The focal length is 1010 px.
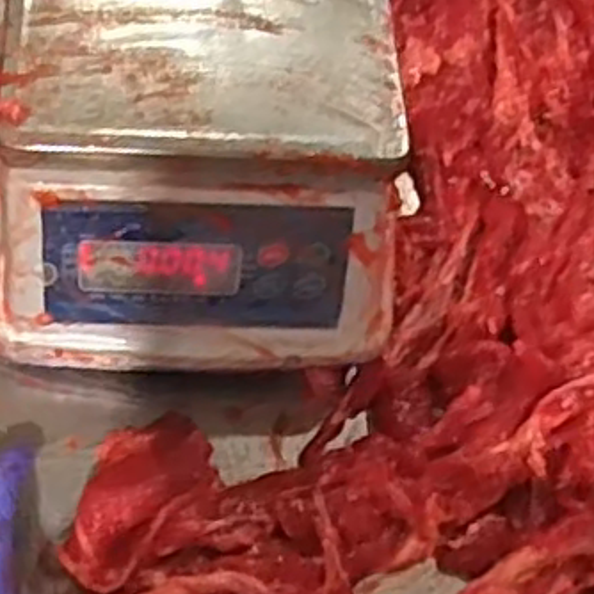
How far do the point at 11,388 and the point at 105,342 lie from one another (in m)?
0.07

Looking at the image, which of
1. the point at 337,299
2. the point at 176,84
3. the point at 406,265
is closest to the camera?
the point at 176,84

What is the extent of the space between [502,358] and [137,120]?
259mm

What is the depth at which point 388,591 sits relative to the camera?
1.862ft

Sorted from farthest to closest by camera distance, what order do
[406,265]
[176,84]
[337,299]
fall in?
[406,265] → [337,299] → [176,84]

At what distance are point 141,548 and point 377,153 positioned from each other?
239 mm

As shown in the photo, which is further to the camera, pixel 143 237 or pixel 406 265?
pixel 406 265

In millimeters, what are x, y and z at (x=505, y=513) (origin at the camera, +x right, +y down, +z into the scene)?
(119, 124, 600)

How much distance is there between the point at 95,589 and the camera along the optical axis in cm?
51.9

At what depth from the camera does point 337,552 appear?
55.6 centimetres

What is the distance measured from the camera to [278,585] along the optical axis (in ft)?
1.75

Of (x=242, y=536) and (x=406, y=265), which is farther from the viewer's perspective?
(x=406, y=265)

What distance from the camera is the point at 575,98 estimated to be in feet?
2.27

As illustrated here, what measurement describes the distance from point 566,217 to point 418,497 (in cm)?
20.2

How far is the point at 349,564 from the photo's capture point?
1.836 feet

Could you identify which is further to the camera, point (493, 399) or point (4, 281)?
point (493, 399)

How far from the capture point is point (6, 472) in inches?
19.55

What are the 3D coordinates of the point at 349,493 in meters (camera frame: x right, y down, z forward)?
(0.029, 0.110, 0.575)

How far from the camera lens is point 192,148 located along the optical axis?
19.70 inches

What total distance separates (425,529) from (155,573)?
152mm

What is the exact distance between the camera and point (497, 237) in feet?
2.15

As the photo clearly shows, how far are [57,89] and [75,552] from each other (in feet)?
0.78

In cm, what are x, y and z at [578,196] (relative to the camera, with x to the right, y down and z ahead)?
(17.9, -6.5, 66.9)
